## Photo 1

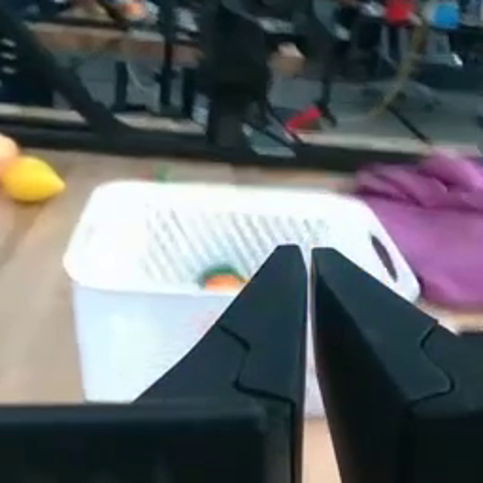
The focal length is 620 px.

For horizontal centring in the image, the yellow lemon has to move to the right.
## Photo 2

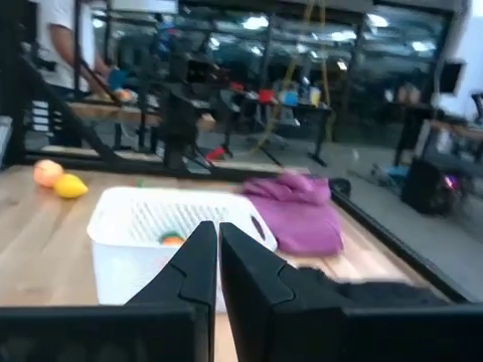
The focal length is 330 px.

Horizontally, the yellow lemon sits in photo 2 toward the left.
